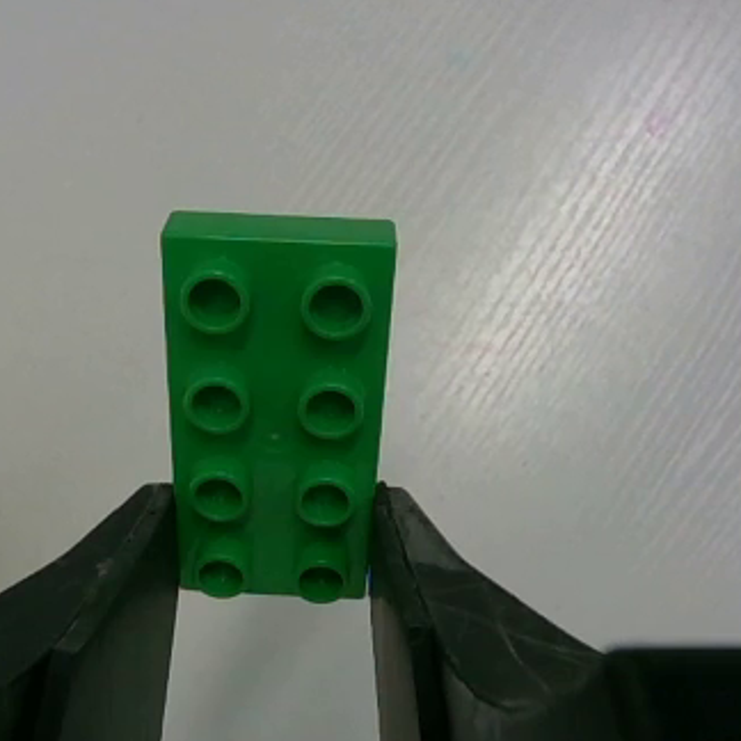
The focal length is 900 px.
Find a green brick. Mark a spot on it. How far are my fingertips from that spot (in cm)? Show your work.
Where the fingertips would meet: at (270, 506), depth ≈ 14.9 cm
Green brick: at (277, 303), depth ≈ 12.0 cm
Ahead = object depth − fingertip depth = 12.0 − 14.9 = -2.9 cm
Right of the fingertips ≈ 0.2 cm
Down from the fingertips ≈ -3.0 cm
Total distance = √(ahead² + right² + down²) = √((-2.9)² + 0.2² + (-3.0)²) = 4.2 cm
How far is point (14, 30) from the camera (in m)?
0.324
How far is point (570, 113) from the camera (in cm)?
28.9
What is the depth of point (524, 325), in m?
0.283
